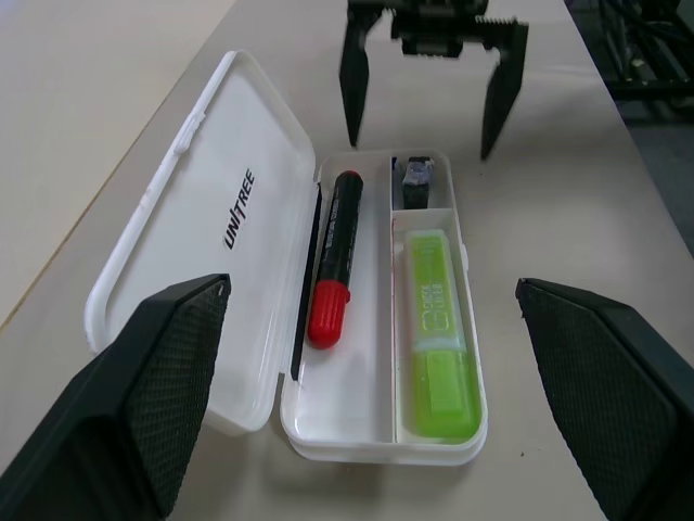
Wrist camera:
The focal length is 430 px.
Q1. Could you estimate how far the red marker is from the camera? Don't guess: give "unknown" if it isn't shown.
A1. 22.8 cm.

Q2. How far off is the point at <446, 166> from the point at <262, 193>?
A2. 12.1 cm.

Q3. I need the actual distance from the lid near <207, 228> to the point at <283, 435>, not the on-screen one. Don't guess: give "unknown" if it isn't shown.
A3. 9.4 cm.

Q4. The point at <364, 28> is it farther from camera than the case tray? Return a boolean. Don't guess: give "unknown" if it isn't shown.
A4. True

